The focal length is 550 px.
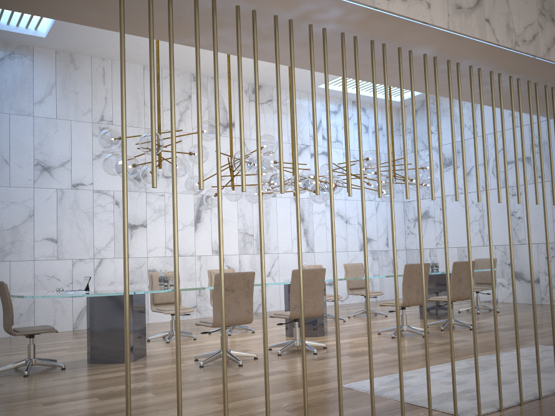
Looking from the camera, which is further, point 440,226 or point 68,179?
point 440,226

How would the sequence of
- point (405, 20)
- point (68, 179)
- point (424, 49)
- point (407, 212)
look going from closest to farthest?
1. point (405, 20)
2. point (424, 49)
3. point (68, 179)
4. point (407, 212)

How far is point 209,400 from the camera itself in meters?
4.44

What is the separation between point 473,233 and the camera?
41.6ft

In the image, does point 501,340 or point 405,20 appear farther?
point 501,340

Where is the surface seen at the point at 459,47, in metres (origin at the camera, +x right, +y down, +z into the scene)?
(1.23, -1.09, 3.75)

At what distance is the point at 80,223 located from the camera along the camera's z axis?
9893mm

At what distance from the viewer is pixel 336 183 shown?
7.89 meters

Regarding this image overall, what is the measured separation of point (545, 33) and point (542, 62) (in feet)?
0.66

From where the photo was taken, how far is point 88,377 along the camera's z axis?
5548 millimetres

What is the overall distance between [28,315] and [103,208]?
2240mm

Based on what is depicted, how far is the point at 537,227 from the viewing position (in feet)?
37.4

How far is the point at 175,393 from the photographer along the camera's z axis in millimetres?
4693

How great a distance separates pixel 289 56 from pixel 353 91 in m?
9.71

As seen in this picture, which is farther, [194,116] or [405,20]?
[194,116]

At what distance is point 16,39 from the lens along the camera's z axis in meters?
9.44

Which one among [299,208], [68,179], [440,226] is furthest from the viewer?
[440,226]

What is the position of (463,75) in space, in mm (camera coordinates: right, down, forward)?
(1461, -1039, 4361)

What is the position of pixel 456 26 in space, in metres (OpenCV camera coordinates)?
(1.13, -1.14, 3.50)

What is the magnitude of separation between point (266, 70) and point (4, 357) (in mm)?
7238

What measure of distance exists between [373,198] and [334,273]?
11019 mm

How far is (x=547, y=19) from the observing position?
4.11 metres

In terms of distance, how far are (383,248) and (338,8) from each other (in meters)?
11.3
